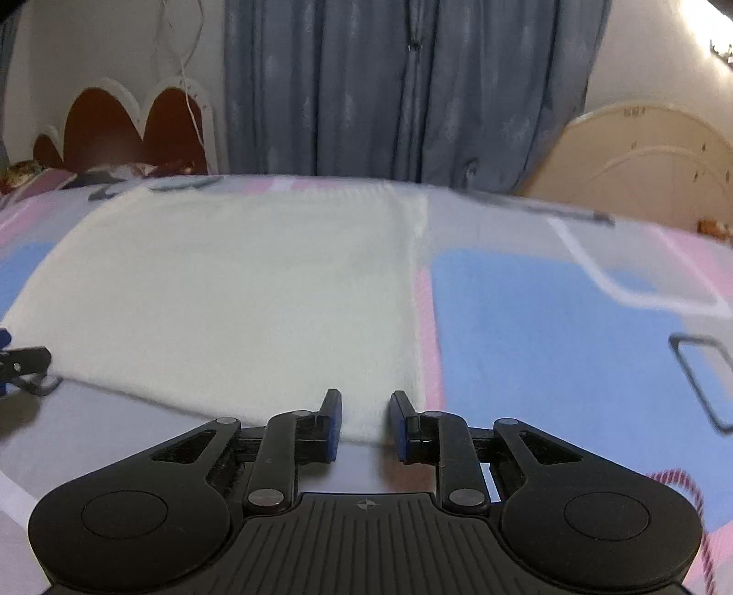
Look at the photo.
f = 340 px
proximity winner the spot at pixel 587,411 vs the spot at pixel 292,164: the spot at pixel 587,411
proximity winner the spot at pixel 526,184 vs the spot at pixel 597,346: the spot at pixel 597,346
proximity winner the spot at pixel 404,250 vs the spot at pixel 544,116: the spot at pixel 404,250
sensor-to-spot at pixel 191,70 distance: 957 mm
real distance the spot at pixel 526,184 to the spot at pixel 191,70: 1385 mm
